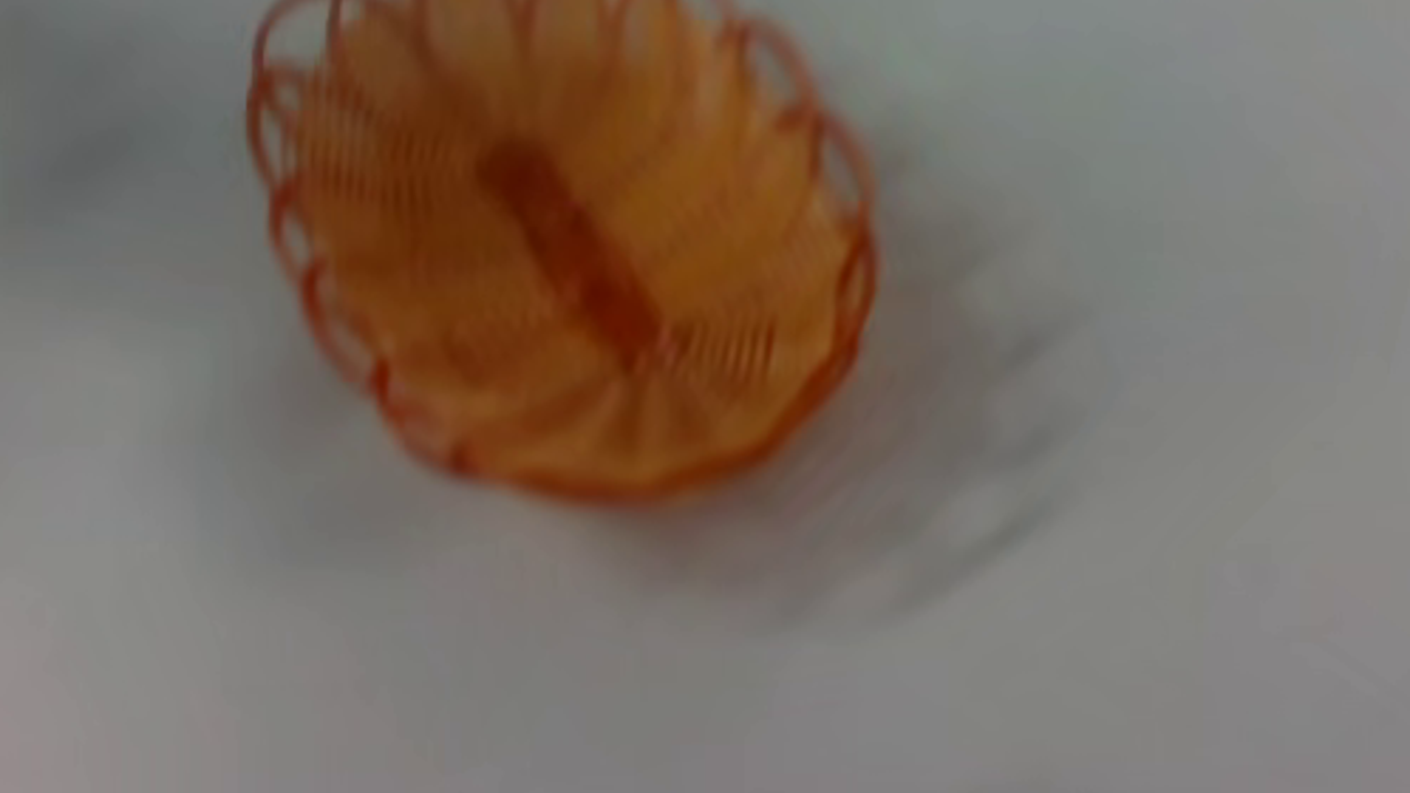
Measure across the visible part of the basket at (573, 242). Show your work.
Physical size ~ 13.8 cm
Edge pixels: (316, 327), (810, 80)
Apparent size = sqrt((810 - 316)**2 + (327 - 80)**2) = 552 px
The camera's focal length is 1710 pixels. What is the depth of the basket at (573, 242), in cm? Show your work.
Depth = focal length * physical size / apparent size = 1710 * 13.8 / 552 = 42.8 cm
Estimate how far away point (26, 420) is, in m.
0.423
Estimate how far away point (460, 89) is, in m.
0.440
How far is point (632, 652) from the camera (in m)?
0.361
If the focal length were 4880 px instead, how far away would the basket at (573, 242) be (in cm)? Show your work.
Depth = focal length * physical size / apparent size = 4880 * 13.8 / 552 = 122.0 cm
